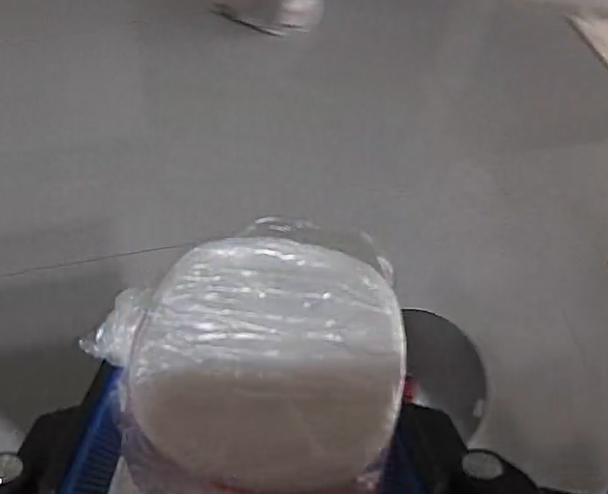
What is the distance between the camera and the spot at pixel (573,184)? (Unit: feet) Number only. 4.2
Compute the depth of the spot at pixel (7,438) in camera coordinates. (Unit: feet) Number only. 2.6
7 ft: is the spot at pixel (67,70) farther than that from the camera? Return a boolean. False
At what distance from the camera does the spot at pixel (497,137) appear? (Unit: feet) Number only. 4.4
